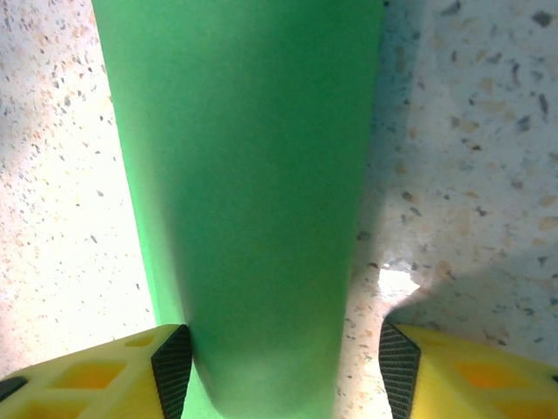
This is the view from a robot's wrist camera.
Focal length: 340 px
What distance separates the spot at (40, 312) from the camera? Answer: 21.8 centimetres
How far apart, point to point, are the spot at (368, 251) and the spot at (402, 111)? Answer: 3.4 centimetres
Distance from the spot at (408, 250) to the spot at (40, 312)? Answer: 23.6 centimetres
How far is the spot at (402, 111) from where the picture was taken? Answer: 7.1 centimetres
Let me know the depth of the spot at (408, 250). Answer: 8.1 centimetres
